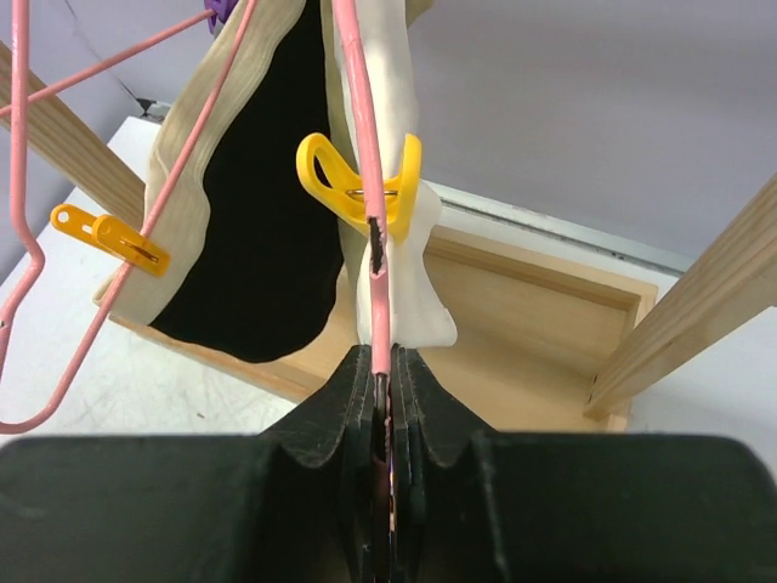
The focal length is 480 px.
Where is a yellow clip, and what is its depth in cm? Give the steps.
Pixel: (106, 233)
Edge pixels: (104, 250), (119, 219)
Size in pixels = sqrt((119 - 104)^2 + (250 - 219)^2) = 34 px
True size: about 1.5 cm
Depth = focal length * true size / size in pixels = 480 * 1.5 / 34 = 21.2 cm
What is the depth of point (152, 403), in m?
0.569
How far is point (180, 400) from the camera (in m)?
0.565
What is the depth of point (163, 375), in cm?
58.1
